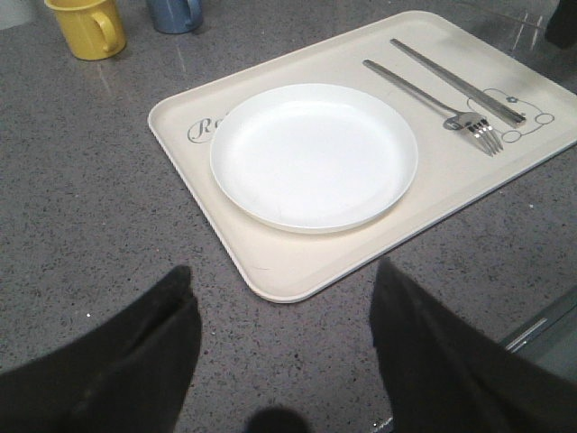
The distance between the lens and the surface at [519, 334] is 29.3 centimetres.
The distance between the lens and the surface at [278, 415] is 26.7 centimetres.
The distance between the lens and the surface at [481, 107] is 44.3 centimetres.
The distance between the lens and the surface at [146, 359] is 8.0 centimetres.
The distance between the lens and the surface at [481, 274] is 32.3 centimetres.
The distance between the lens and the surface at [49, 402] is 6.1 centimetres.
